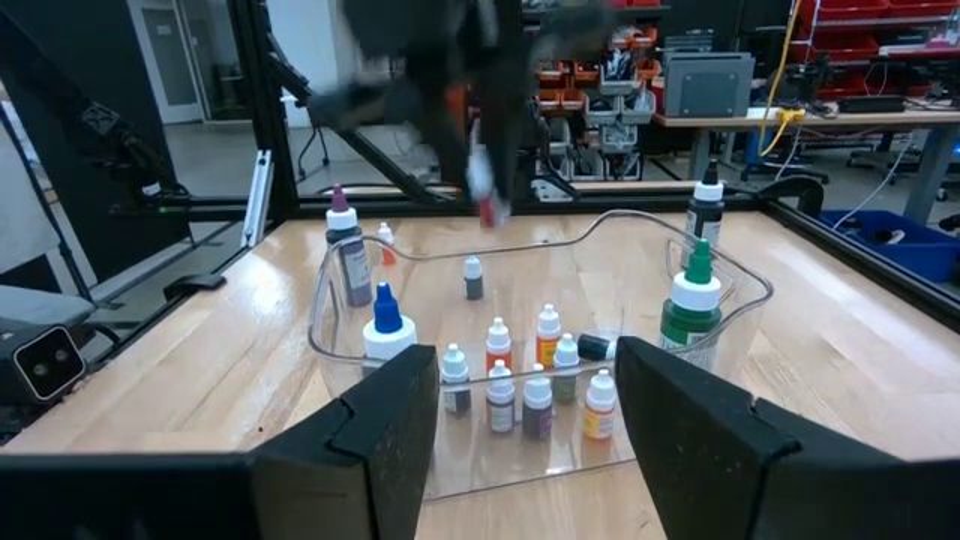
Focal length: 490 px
forward reach from the gripper tips to the cap at (387, 323) ... 13.2 cm
lateral correction for the cap at (387, 323) ... left: 6.0 cm
